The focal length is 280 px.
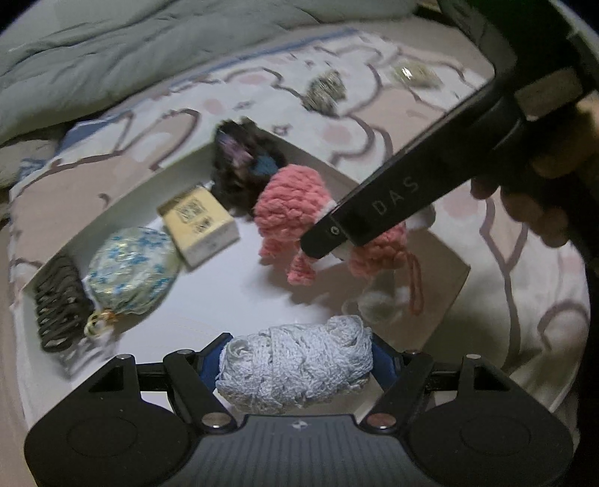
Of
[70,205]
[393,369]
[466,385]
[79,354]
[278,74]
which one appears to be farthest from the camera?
[278,74]

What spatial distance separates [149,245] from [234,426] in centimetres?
21.1

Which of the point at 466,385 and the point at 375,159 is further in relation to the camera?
the point at 375,159

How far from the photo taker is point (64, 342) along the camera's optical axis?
0.170 metres

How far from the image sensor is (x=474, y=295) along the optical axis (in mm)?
219

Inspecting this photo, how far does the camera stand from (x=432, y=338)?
0.669 ft

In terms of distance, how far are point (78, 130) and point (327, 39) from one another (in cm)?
61.6

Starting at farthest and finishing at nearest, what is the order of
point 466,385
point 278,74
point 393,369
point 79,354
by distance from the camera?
point 278,74
point 79,354
point 393,369
point 466,385

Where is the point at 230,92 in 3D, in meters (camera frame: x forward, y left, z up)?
(0.390, 0.117, 0.305)

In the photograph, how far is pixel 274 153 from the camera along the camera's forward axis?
0.801ft

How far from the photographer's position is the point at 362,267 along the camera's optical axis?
0.168 meters

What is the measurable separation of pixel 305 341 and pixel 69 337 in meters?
0.205

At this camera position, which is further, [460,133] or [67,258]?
[67,258]

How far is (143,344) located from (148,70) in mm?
623

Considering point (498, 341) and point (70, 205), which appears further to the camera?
point (70, 205)

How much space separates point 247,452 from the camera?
5.0cm

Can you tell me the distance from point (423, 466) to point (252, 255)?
219mm

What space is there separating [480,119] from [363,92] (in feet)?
1.410

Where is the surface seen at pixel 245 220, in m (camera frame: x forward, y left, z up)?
(0.263, 0.052, 0.051)

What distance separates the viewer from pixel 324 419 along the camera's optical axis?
0.062m

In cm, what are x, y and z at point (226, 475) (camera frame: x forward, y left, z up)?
(4.2, 1.4, -3.9)

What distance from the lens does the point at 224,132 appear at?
23.7 centimetres

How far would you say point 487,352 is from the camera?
0.194 metres
